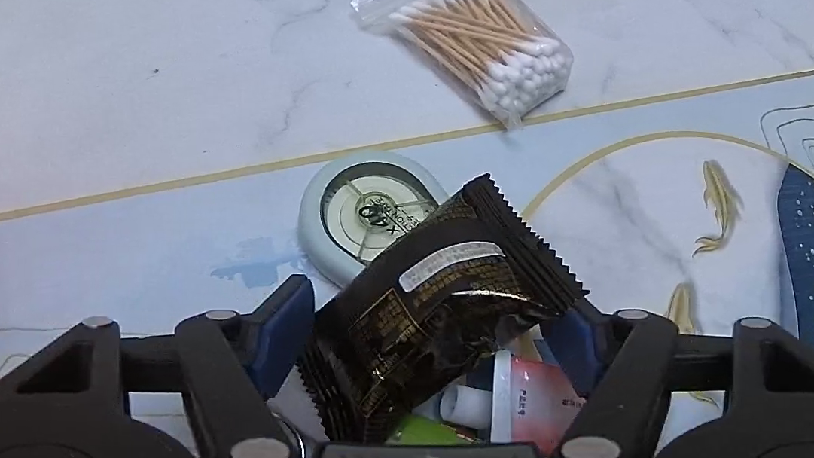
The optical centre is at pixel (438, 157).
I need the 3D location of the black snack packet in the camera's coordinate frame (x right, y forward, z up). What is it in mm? (10, 135, -31)
